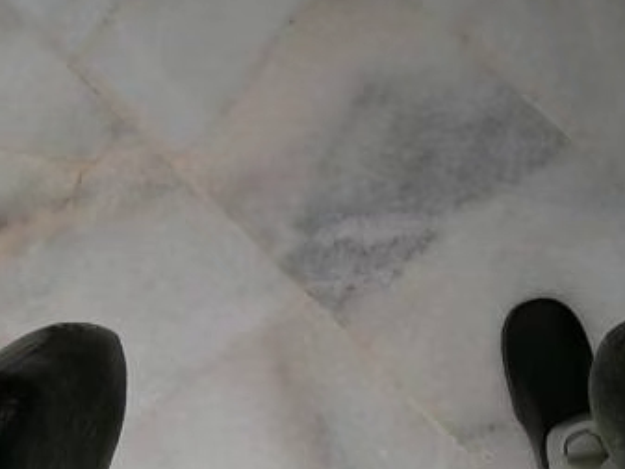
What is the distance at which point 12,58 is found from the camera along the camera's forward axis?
74.0 centimetres

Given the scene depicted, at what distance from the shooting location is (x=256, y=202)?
0.683m

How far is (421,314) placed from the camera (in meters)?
0.650

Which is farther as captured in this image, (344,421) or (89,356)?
(344,421)

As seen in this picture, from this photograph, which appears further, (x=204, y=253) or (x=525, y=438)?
(x=204, y=253)

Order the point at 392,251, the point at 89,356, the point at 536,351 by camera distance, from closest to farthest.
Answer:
the point at 89,356 < the point at 536,351 < the point at 392,251

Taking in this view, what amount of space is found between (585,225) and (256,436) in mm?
338

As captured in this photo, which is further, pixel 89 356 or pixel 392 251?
pixel 392 251

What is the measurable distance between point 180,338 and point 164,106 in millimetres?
214

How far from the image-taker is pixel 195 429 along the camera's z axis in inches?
26.65

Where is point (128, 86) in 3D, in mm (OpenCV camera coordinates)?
(-170, -136, 715)

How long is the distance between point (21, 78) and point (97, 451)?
0.718m

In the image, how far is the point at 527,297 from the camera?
0.636 metres

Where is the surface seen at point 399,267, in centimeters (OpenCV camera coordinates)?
(7.6, 3.0, 65.6)

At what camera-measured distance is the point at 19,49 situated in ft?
2.428

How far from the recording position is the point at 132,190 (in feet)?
2.311

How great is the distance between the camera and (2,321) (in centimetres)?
71.8

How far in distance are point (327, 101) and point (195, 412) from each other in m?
0.304

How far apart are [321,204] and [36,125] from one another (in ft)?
0.944

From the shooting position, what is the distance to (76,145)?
0.718m

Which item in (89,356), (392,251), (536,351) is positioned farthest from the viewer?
(392,251)

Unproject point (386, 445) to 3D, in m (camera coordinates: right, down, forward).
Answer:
(0.065, 0.185, 0.646)

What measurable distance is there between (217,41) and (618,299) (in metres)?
0.417
